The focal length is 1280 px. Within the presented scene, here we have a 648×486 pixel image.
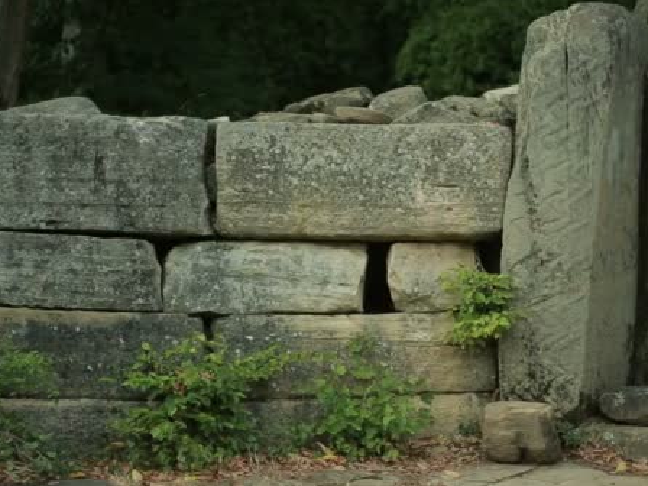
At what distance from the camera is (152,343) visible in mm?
7382

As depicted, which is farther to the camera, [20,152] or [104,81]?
[104,81]

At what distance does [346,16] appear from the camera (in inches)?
556

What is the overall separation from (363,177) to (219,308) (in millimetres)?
1139

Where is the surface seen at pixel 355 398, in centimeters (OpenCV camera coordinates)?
(18, 90, 739)

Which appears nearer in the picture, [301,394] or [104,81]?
[301,394]

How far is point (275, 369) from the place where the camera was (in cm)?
728

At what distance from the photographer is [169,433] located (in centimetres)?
684

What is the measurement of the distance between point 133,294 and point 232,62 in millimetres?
5839

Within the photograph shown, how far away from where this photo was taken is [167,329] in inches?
292

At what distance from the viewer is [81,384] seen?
7.36m

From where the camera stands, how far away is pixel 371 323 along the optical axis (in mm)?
7525

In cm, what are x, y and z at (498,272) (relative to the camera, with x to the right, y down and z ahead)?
(106, 18, 779)

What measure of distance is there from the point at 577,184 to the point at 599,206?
174 mm

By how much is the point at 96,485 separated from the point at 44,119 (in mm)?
2140

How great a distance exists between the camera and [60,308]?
24.3 feet

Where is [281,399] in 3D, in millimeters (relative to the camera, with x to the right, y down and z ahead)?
(-248, 911, 7453)

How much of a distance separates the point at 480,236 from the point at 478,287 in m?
0.35

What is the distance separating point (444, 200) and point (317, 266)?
841 millimetres

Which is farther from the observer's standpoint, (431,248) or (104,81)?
(104,81)

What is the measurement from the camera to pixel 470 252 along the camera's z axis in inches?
301
